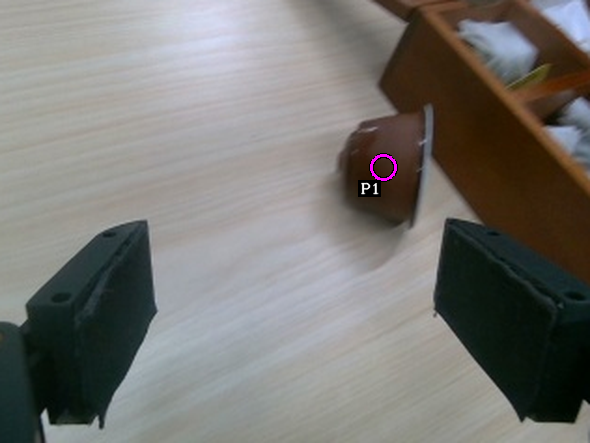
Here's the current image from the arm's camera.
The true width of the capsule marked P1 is 3.6 centimetres.
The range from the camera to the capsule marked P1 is 17.0 centimetres.
